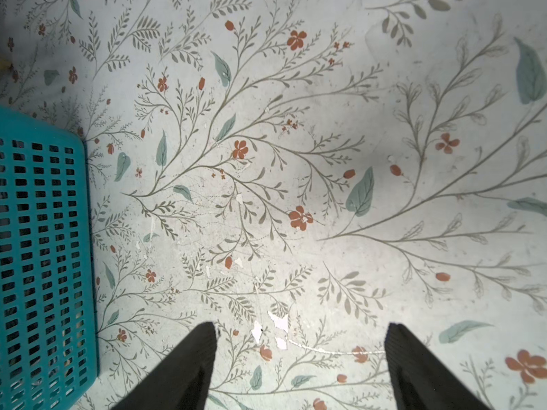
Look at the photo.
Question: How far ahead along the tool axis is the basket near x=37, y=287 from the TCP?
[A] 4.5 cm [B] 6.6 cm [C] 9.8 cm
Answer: [C]

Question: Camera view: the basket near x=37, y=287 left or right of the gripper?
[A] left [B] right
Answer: [A]

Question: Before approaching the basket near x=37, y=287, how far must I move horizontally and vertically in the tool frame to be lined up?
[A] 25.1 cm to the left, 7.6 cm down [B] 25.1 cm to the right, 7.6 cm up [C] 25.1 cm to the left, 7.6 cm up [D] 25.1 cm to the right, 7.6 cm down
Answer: [A]

